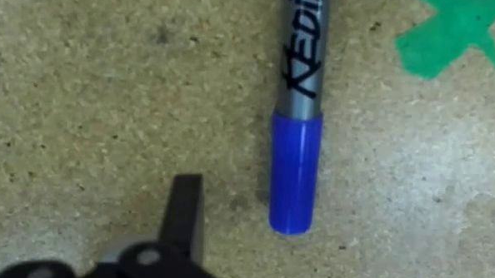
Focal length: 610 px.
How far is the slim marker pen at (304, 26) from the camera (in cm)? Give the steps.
Actual span: about 1.2 cm
Edge pixels: (286, 25), (326, 28)
Span in pixels = sqrt((326 - 286)^2 + (28 - 25)^2) = 40 px
Depth = focal length * actual span / span in pixels = 610 * 1.2 / 40 = 18.3 cm
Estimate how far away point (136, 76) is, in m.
0.21
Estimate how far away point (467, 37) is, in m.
0.21
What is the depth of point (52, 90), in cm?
20.8
